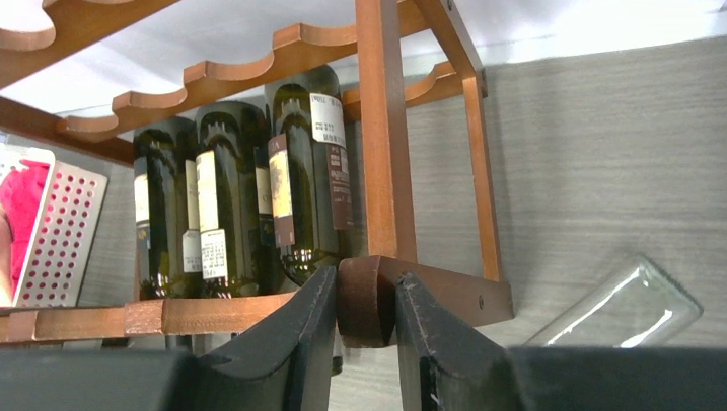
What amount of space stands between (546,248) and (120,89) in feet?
2.063

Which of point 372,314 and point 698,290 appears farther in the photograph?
point 698,290

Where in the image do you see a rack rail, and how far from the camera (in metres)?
(366, 300), 0.136 metres

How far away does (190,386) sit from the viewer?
3.9 centimetres

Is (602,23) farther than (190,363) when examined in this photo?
Yes

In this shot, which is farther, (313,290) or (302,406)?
(313,290)

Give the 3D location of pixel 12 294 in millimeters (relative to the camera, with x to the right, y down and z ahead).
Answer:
(-454, 115, 568)

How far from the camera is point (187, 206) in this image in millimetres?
482

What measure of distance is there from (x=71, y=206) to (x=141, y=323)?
1.680 feet

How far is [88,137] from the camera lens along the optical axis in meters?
0.469

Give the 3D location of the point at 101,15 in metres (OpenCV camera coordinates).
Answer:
(-0.172, -0.125, 0.294)

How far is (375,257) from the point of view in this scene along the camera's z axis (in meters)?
0.141

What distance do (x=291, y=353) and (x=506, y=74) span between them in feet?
1.292

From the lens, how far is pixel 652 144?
1.130 feet

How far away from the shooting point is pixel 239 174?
44.3 centimetres

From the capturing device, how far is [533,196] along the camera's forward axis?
377 millimetres

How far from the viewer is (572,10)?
1.209ft

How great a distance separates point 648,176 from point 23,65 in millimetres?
491
